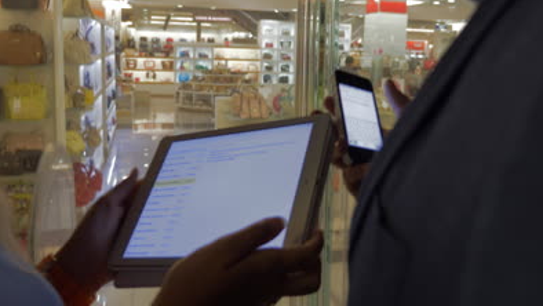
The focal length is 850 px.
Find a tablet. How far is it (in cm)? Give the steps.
Position in the image: (222, 192)
Endpoints: (109, 261), (332, 137)
Size in the image = sqrt((332 - 109)^2 + (261 - 137)^2) = 255 px
True size: about 26.0 cm
Distance from the camera = focal length * true size / size in the image = 850 * 26.0 / 255 = 86.7 cm
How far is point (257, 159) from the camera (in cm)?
87.2
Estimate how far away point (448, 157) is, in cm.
59.3
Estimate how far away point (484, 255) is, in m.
0.56
